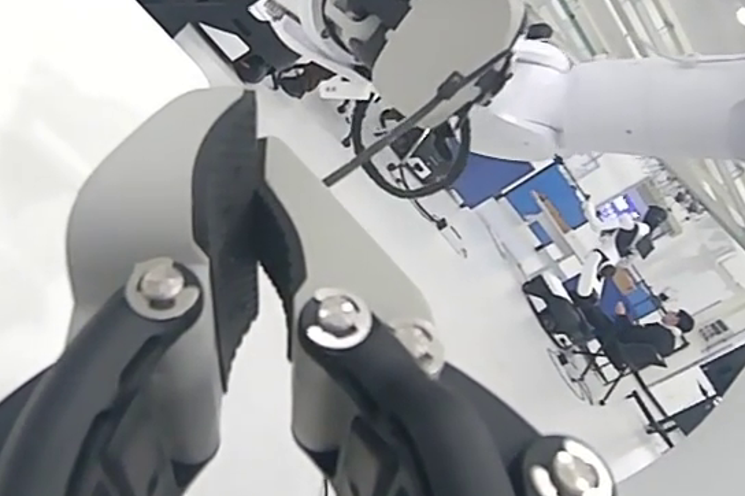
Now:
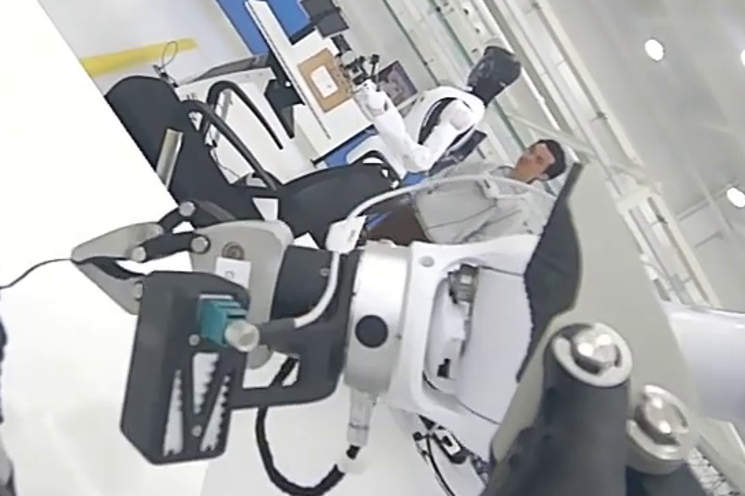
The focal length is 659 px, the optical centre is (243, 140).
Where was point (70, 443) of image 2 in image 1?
[46, 287]
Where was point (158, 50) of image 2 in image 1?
out of view
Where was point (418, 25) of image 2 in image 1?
out of view
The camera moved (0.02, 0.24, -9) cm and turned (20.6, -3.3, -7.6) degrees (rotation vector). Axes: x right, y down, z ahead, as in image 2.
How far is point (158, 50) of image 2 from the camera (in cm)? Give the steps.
Same point in image 1: out of view, so can't triangulate
Depth ≈ 393.2 cm
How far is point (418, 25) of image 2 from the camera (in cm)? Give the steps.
Same point in image 1: out of view, so can't triangulate
Depth ≈ 592.4 cm
